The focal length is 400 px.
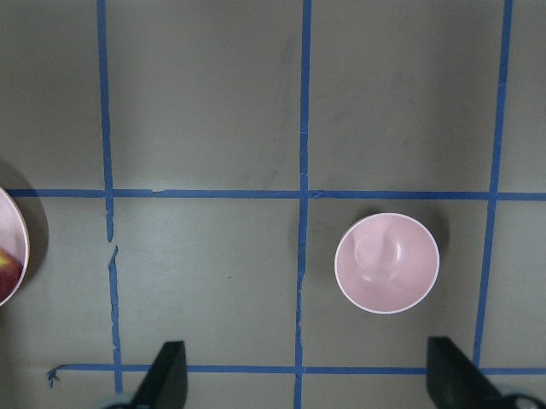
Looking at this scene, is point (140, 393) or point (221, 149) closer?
point (140, 393)

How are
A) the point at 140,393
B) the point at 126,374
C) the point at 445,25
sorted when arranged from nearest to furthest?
the point at 140,393 < the point at 445,25 < the point at 126,374

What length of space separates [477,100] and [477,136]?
44 millimetres

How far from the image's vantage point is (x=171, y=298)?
51.6 cm

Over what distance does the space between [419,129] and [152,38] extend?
33.7 cm

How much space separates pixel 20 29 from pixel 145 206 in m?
0.254

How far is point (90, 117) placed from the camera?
48.1 centimetres

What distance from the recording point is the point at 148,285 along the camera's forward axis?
20.23 inches

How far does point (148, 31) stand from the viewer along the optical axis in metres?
0.466

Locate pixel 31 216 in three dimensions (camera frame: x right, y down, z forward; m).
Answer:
(-0.307, 0.013, 0.500)

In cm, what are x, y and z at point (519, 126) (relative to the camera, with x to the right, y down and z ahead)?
(29.8, -9.6, 47.8)

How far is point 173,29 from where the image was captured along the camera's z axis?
0.465m

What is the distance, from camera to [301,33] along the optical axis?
18.28 inches

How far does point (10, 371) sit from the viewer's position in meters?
0.536

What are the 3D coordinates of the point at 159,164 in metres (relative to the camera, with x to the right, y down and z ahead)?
(-0.141, -0.052, 0.489)

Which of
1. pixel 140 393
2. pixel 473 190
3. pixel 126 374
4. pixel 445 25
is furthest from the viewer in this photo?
pixel 126 374

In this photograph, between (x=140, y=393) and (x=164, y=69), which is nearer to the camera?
(x=140, y=393)

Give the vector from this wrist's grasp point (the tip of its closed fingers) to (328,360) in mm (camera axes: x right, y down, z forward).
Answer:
(61, 150, 368)

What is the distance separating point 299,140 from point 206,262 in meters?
0.194

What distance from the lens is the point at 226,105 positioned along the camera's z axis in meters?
0.478

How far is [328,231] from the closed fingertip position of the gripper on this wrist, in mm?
347

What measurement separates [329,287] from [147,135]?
0.299 metres

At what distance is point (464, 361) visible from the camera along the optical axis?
12.5 centimetres

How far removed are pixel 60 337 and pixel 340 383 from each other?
381 millimetres

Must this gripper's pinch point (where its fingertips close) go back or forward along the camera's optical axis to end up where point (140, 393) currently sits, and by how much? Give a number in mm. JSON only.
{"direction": "back", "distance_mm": 49}

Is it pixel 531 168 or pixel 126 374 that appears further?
pixel 126 374

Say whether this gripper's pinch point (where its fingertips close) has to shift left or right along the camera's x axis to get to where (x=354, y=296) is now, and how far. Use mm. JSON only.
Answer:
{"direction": "right", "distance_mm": 84}
